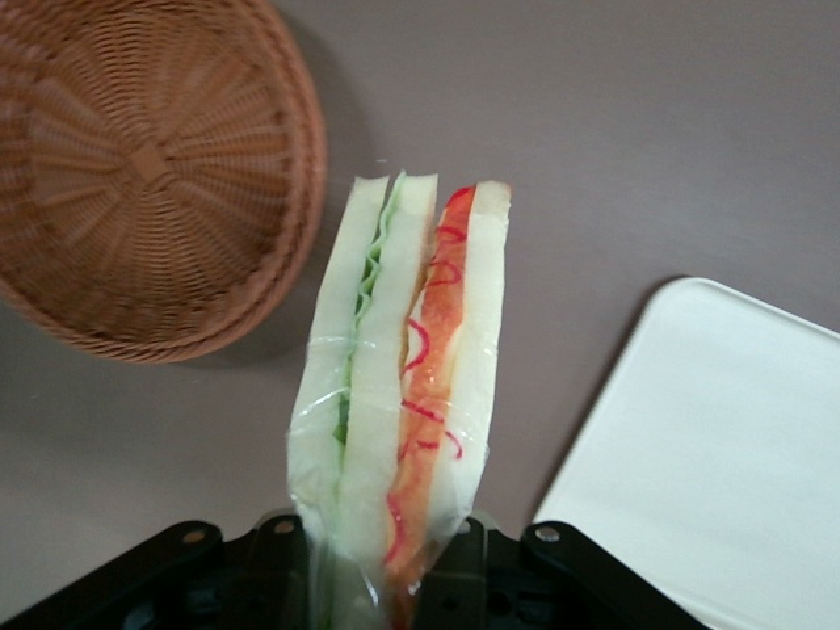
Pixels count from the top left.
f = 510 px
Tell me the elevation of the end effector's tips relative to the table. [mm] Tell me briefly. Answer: The fingertips are 251 mm off the table.
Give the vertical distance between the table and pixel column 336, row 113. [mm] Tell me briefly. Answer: Pixel column 336, row 113 is 0 mm above the table.
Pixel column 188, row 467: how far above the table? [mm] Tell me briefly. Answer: Relative to the table, the height of pixel column 188, row 467 is 0 mm.
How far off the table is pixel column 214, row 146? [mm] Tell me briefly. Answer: Pixel column 214, row 146 is 16 mm above the table.
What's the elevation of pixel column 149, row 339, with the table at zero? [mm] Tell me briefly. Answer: Pixel column 149, row 339 is 46 mm above the table.
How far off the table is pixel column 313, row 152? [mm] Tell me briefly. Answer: Pixel column 313, row 152 is 51 mm above the table.
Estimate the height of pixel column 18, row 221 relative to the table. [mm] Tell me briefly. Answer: Pixel column 18, row 221 is 24 mm above the table.
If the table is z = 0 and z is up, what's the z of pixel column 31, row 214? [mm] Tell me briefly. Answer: Measured up from the table, pixel column 31, row 214 is at 17 mm.
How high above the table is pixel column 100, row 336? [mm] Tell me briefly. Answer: Measured up from the table, pixel column 100, row 336 is at 48 mm.
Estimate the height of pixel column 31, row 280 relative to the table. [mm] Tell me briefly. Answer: Measured up from the table, pixel column 31, row 280 is at 37 mm.
